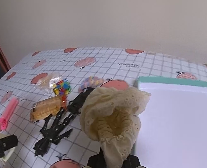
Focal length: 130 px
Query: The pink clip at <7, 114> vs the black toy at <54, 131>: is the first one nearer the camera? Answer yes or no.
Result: No
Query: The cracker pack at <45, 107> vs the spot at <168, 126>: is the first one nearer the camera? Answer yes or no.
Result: No
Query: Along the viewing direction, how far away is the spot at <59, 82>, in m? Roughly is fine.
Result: About 0.30m
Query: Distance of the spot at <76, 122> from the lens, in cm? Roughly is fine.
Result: About 24cm
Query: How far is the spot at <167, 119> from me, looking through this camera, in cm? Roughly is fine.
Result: About 21cm
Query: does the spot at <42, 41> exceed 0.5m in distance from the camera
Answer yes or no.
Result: Yes
